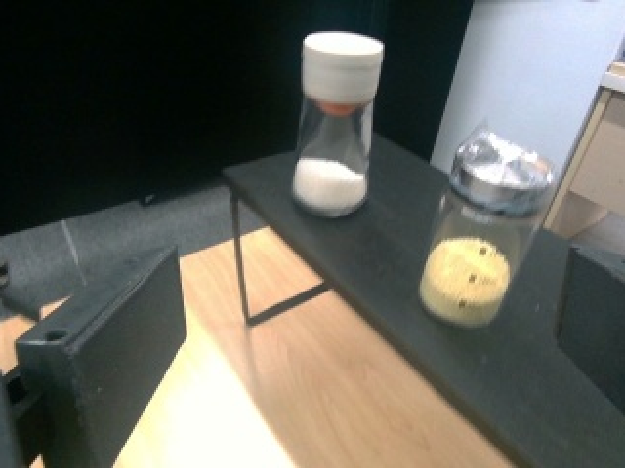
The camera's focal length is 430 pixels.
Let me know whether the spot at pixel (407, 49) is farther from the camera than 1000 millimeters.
Yep
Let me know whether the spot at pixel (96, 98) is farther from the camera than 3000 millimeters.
Nope
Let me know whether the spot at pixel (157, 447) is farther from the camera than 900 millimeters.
Nope
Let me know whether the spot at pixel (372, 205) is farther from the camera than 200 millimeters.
Yep
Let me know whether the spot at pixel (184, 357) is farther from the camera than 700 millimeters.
Nope
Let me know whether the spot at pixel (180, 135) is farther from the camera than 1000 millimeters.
Yep
